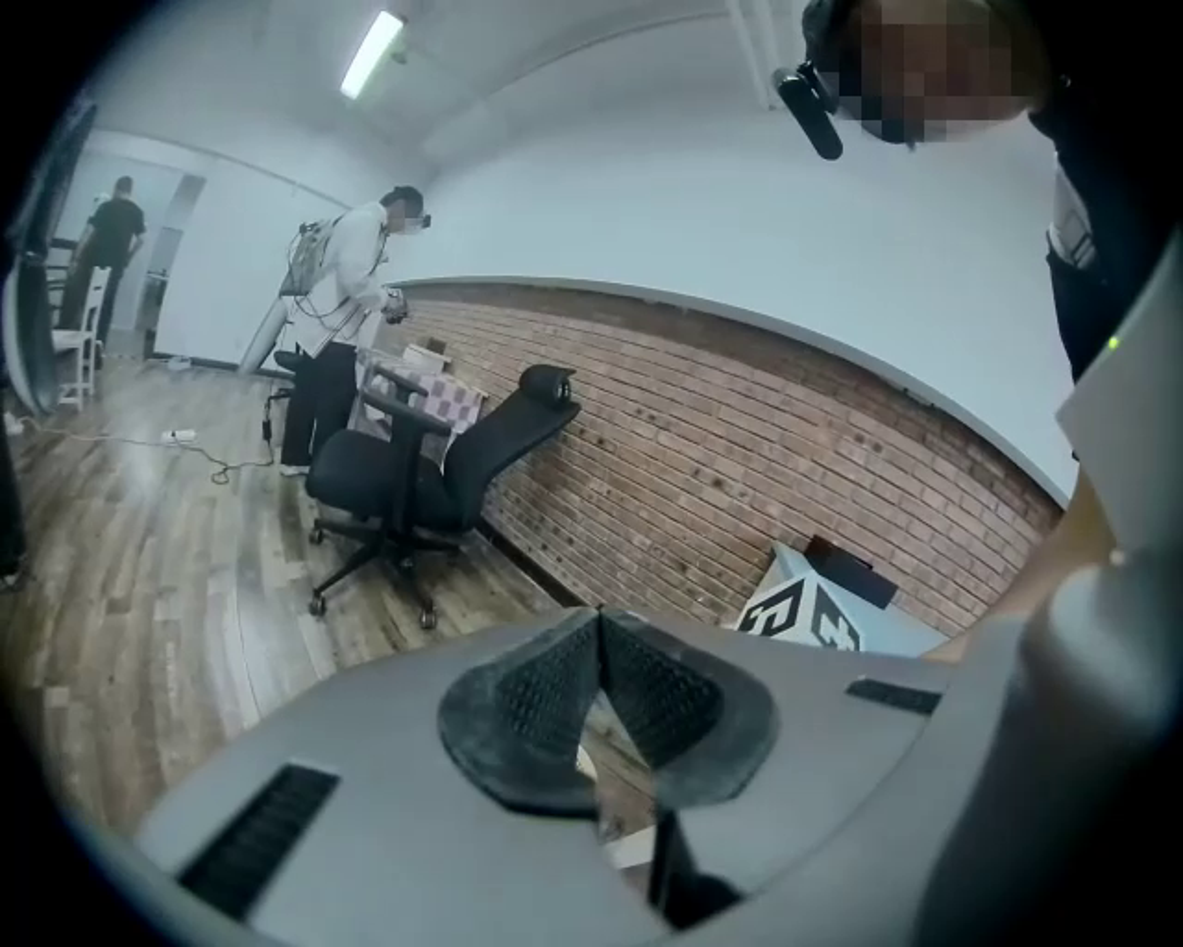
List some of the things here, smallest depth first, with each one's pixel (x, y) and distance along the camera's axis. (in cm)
black office chair: [365, 476], 69.6 cm
checkered box: [450, 400], 137.7 cm

